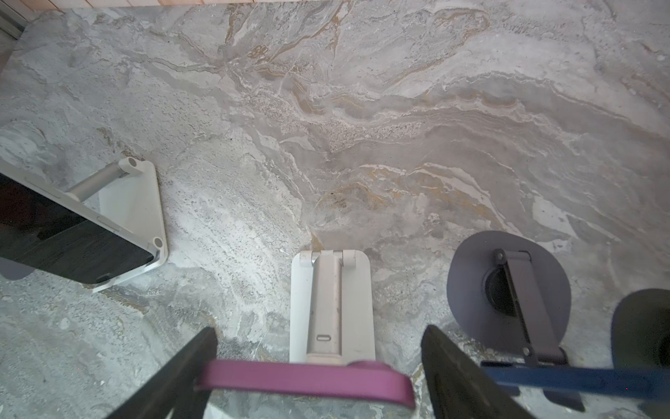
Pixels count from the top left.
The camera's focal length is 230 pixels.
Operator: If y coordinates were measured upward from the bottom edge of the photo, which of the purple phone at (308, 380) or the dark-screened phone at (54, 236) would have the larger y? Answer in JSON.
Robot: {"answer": "the dark-screened phone"}
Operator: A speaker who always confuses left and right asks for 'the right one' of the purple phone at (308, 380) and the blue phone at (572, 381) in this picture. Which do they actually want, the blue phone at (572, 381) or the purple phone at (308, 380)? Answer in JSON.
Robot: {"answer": "the purple phone"}
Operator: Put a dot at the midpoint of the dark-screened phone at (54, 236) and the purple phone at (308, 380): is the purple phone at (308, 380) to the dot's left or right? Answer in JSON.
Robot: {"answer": "right"}
